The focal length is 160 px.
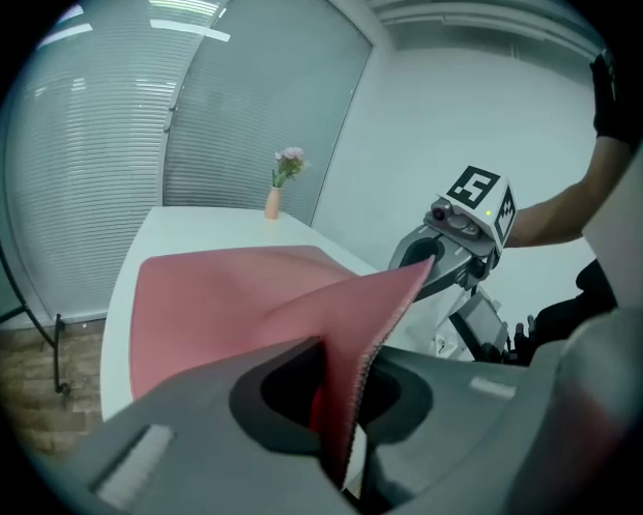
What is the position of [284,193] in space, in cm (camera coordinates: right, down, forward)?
(-25.8, -44.5, 102.0)

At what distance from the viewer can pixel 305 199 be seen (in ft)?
3.814

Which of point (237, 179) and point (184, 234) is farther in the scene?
point (237, 179)

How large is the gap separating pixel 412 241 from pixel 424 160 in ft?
3.461

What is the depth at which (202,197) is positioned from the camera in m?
0.709

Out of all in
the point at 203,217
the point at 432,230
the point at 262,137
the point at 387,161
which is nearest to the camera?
the point at 432,230

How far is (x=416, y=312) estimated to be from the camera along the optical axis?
33.5 centimetres

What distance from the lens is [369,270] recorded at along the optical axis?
47.4cm

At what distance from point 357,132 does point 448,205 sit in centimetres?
124.8

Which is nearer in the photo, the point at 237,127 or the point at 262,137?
the point at 237,127

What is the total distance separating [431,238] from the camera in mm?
180

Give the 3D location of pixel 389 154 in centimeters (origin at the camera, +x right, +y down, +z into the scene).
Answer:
(48.2, -72.8, 93.7)

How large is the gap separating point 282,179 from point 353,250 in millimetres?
773

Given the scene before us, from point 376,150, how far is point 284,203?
776mm

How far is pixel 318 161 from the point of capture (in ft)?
3.410

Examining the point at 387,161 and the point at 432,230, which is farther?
the point at 387,161

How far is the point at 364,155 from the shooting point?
1.015 metres

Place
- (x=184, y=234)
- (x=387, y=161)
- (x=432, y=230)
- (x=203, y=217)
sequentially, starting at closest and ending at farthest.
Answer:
(x=432, y=230) < (x=184, y=234) < (x=203, y=217) < (x=387, y=161)

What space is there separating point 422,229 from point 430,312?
0.901 feet

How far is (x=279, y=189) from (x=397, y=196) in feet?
2.624

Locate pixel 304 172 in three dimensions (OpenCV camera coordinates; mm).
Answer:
(-118, -604, 1025)

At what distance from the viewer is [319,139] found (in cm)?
94.3

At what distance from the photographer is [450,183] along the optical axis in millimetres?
768
